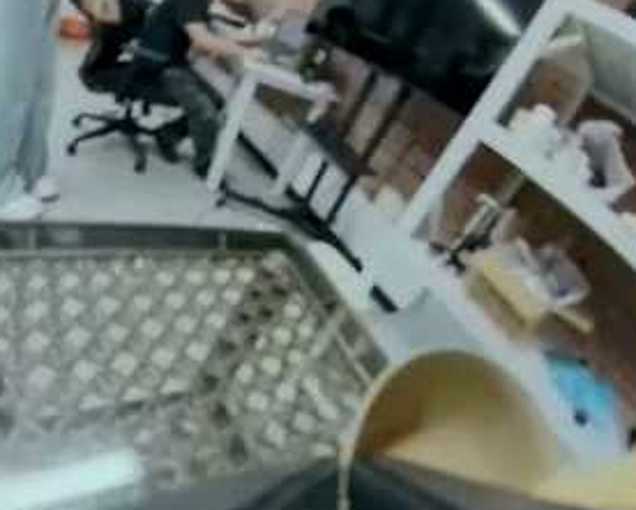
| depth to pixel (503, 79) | 2.5 ft |
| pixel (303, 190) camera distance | 7.2 ft |
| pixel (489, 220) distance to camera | 3.0 ft |
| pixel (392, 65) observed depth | 4.0 ft |
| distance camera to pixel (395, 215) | 5.7 ft |
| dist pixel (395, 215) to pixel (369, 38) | 2.7 ft |
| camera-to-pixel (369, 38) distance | 4.2 ft |
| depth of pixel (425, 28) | 3.6 ft |
